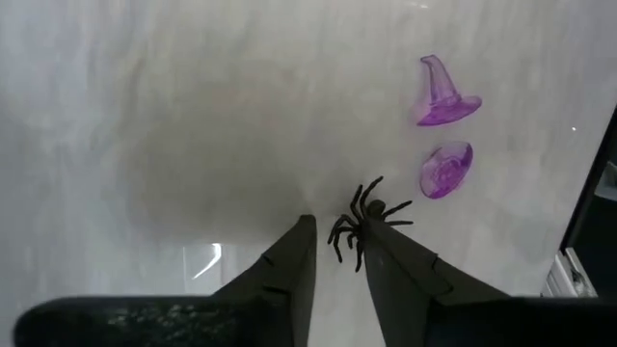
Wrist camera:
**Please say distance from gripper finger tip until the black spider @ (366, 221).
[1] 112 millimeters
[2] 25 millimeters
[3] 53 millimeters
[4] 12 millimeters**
4

